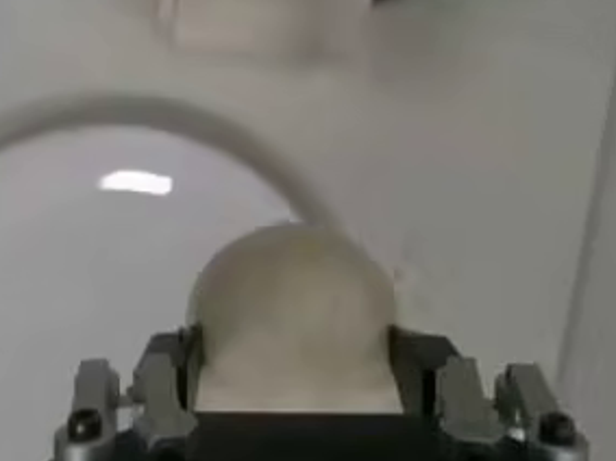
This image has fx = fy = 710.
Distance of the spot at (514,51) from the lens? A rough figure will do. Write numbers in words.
Twenty-one inches
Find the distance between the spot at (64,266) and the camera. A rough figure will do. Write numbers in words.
Eighteen inches
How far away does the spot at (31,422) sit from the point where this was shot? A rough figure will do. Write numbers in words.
Eighteen inches
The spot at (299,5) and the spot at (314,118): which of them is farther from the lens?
The spot at (314,118)
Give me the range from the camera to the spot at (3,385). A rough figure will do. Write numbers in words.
Seventeen inches
